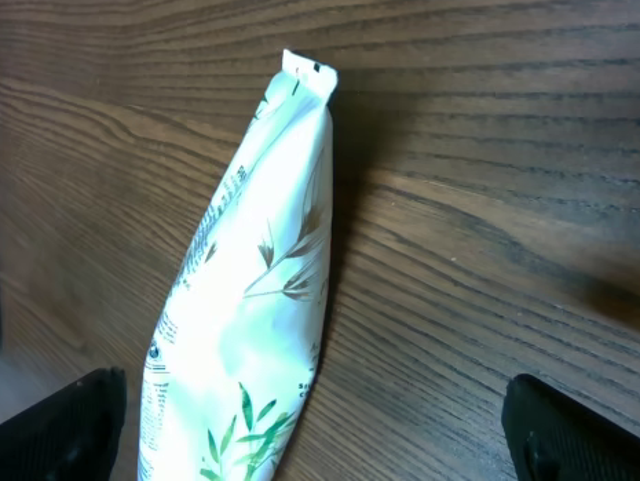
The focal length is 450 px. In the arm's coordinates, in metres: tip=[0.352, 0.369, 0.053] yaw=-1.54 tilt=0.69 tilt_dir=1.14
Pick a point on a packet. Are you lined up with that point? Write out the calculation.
Packet: at (231, 357)
Where the gripper would land if lowered straight down: (427, 320)
Error right in the picture ≈ -0.051 m
Error up in the picture ≈ -0.013 m
Picture right, in the arm's axes = (cos(yaw), sin(yaw)) = (cos(-1.54), sin(-1.54)) = (0.031, -1.000)
Picture up, in the arm's axes = (-sin(yaw), cos(yaw)) = (1.000, 0.031)
Move = error right * picture right + error up * picture up = -0.051 * (0.031, -1.000) + (-0.013) * (1.000, 0.031) = (-0.015, 0.051) m
Target = tip + move = (0.352, 0.369) + (-0.015, 0.051) = (0.337, 0.420) m
Length of the move = sqrt((-0.015)^2 + 0.051^2) = 0.053 m
Lined up (within 0.02 m)? 0.053 >= 0.02, so no
